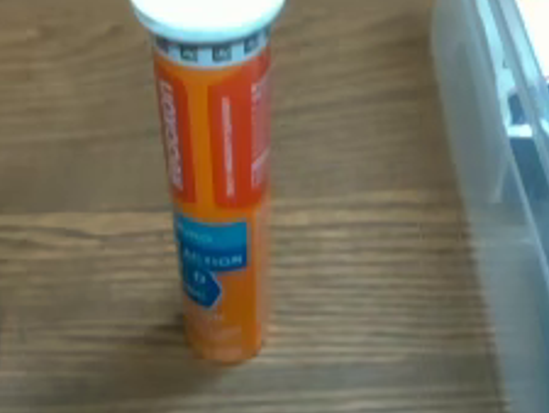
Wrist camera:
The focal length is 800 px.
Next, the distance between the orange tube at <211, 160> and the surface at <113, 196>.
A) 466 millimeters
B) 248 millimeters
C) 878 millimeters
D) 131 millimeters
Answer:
D) 131 millimeters
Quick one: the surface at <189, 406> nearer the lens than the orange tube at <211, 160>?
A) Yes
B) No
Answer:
B) No
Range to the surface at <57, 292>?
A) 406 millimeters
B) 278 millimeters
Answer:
B) 278 millimeters
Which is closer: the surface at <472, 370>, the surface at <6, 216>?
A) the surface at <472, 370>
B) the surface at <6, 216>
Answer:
A) the surface at <472, 370>
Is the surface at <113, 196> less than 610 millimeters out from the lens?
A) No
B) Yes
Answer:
B) Yes
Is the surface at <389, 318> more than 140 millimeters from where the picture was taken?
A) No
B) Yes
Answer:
B) Yes
